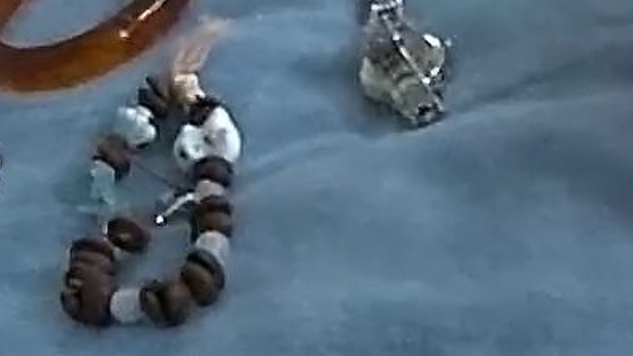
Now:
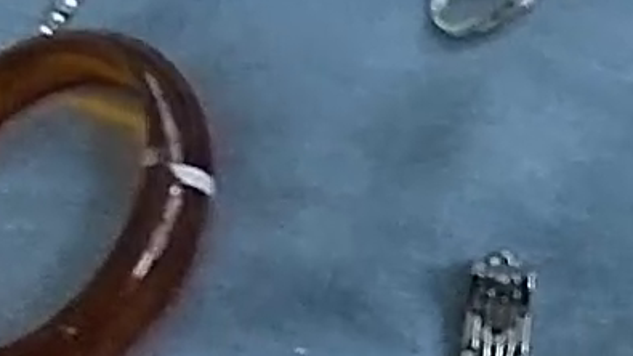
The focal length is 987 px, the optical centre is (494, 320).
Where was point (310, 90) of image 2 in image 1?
out of view
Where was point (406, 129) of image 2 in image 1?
out of view
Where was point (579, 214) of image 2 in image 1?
out of view
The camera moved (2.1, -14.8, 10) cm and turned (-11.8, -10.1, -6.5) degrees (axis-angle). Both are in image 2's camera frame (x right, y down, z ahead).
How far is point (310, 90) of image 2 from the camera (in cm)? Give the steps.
In image 1: out of view, so can't triangulate
Estimated depth: about 16.2 cm
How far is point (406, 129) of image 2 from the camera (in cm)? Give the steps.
In image 1: out of view, so can't triangulate
Estimated depth: about 15.4 cm
